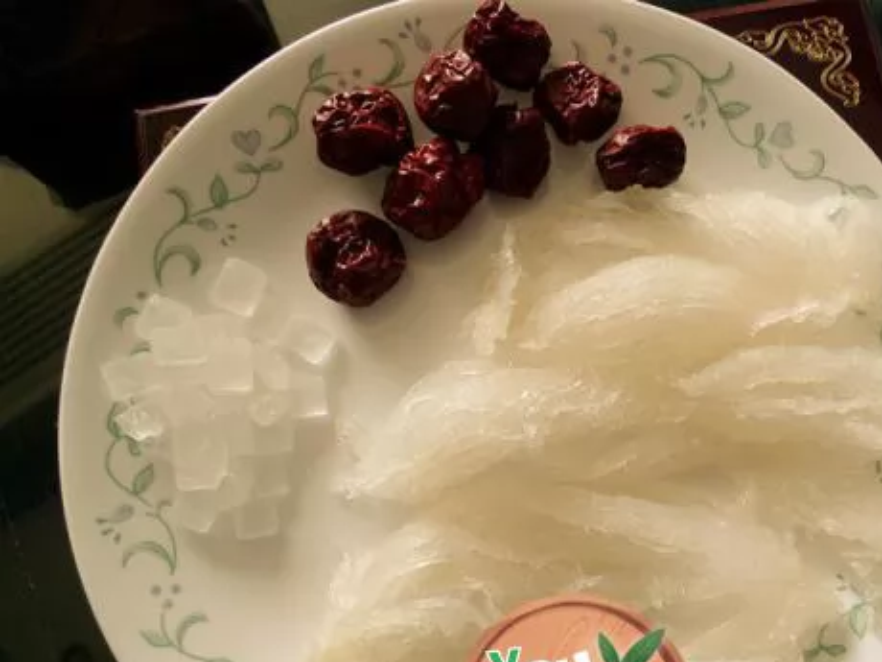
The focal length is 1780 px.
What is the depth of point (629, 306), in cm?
45.3
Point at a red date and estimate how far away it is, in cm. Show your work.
Pixel: (361, 131)
Opposite edges: (317, 137), (409, 123)
Size in the image = √((409 - 317)² + (137 - 123)²) = 93 px
Physical size ≈ 2.4 cm
Depth = focal length · physical size / size in the image = 1780 · 2.4 / 93 = 45.9 cm
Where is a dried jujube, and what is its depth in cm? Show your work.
Pixel: (355, 258)
Opposite edges: (307, 244), (403, 269)
Size in the image = √((403 - 307)² + (269 - 244)²) = 99 px
Physical size ≈ 2.6 cm
Depth = focal length · physical size / size in the image = 1780 · 2.6 / 99 = 46.7 cm
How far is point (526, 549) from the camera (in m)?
0.454
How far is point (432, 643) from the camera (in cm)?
44.7
